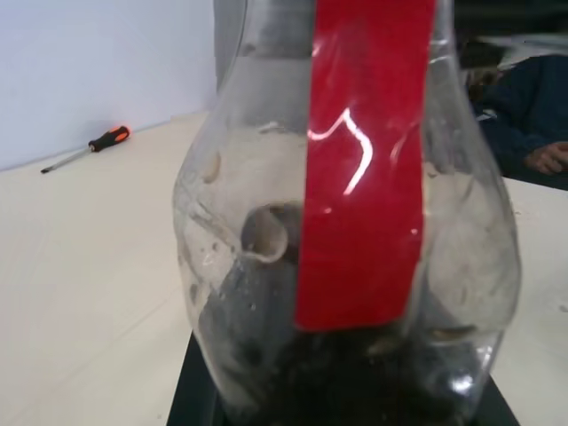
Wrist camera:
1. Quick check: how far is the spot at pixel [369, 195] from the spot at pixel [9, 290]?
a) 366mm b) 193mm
a
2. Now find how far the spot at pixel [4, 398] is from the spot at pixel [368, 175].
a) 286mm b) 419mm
a
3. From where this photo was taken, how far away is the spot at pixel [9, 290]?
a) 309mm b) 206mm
a
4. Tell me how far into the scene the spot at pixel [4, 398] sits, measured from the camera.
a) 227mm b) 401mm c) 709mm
a
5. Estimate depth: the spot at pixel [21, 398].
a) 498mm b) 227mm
b
